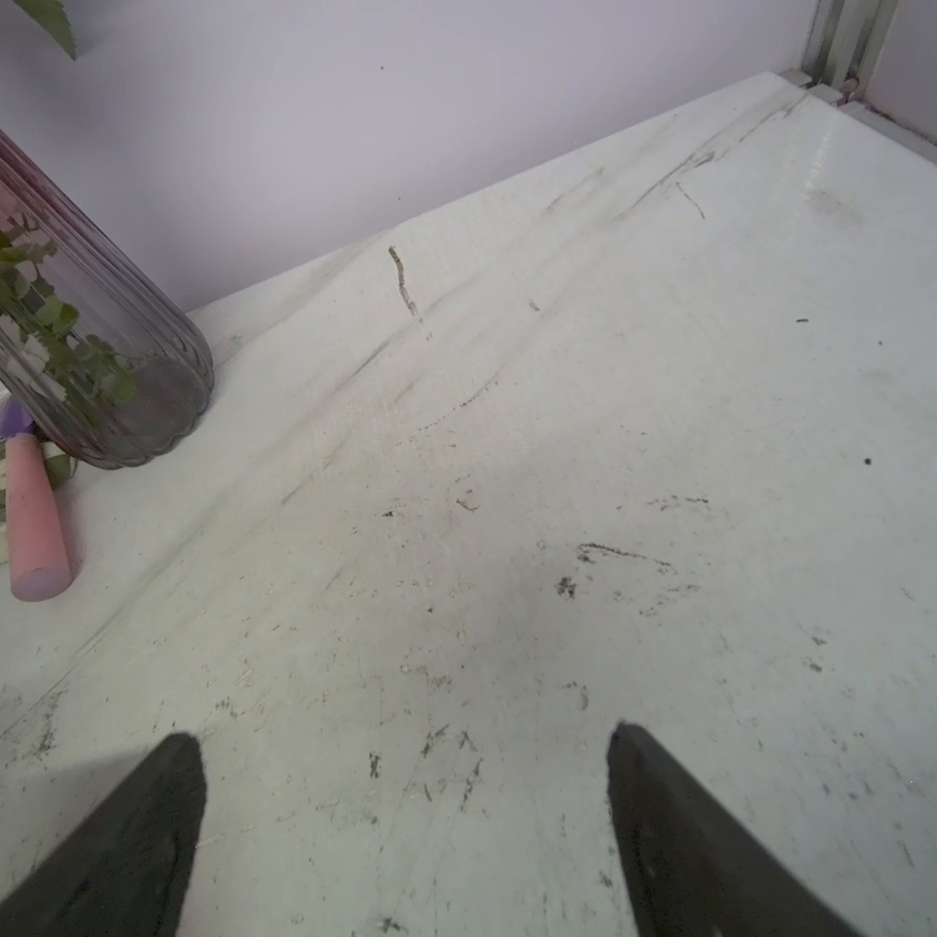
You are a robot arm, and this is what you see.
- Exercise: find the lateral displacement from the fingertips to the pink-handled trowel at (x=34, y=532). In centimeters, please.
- Left 18.7 cm.
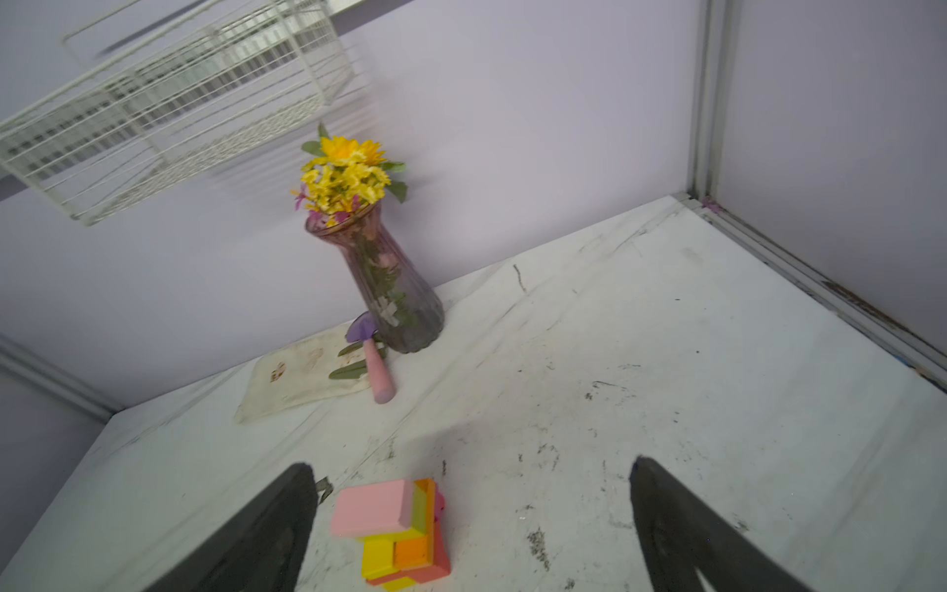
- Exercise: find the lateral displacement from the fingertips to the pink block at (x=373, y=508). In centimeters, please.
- Left 6.9 cm.
